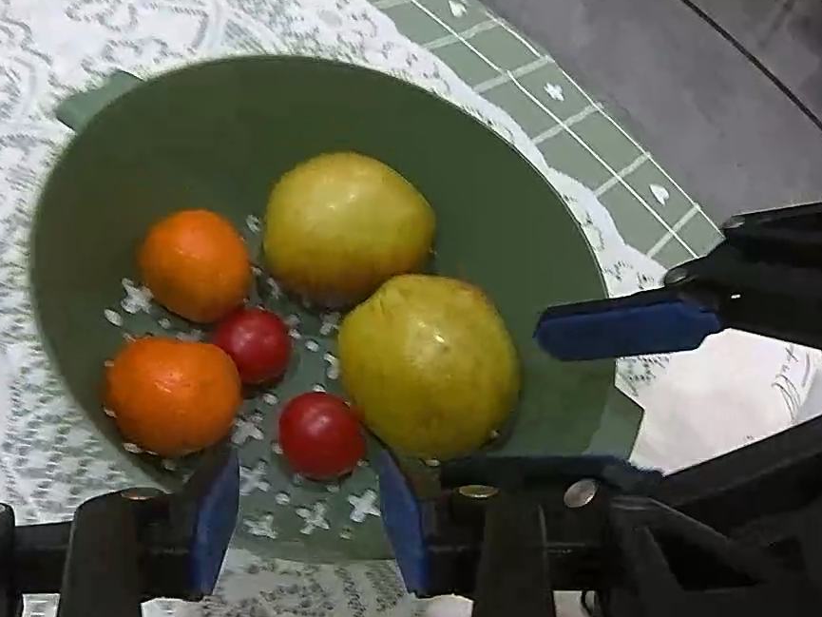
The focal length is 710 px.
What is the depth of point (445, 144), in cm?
28.7
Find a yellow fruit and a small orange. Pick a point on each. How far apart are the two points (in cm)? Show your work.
Yellow fruit: pixel (428, 356), depth: about 24.0 cm
Small orange: pixel (196, 266), depth: about 25.8 cm
Offset in the image plane: about 8.8 cm
Depth offset = 25.8 - 24.0 = 1.8 cm
Total distance = sqrt(offset in the image plane^2 + depth offset^2) = sqrt(8.8^2 + 1.8^2) = 9.0 cm
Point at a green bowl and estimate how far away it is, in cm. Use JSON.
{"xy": [206, 133], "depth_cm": 27.1}
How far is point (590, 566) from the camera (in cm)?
9.4
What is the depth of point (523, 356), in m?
0.268
